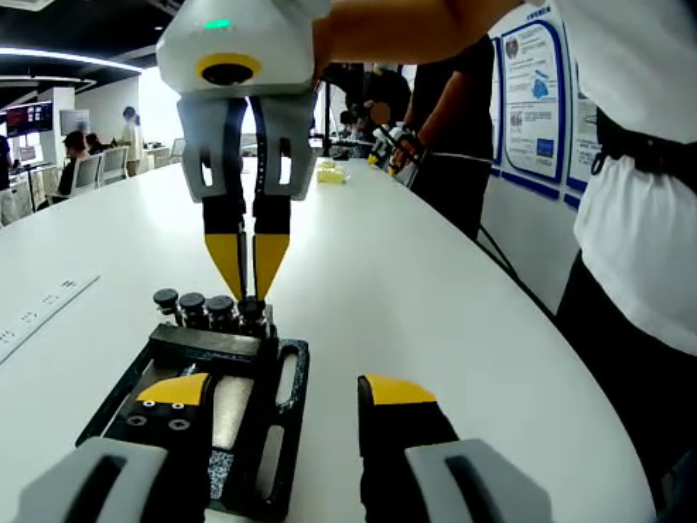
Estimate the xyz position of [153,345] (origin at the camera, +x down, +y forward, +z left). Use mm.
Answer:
(61, 167, 131)

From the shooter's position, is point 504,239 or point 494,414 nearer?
point 494,414

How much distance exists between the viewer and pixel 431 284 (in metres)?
0.371

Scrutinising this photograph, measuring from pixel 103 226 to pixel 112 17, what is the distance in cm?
463.7

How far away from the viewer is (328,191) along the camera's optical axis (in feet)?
2.780

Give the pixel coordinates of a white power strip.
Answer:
(13,335)

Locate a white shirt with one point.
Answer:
(619, 110)

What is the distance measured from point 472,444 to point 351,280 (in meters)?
0.307

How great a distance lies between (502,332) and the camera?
281mm

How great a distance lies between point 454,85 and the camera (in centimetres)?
78.3

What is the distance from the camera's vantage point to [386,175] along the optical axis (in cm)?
120.1

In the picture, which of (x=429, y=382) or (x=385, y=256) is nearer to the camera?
(x=429, y=382)

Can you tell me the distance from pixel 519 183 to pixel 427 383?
221.5 centimetres

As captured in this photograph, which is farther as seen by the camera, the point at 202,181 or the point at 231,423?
the point at 202,181

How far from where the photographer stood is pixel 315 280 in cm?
36.0

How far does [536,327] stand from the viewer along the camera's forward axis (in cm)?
28.9

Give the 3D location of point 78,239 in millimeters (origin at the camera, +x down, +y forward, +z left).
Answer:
(-33, 396, 514)

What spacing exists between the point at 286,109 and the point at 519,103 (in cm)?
236.6

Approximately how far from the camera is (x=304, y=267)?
38.8 centimetres
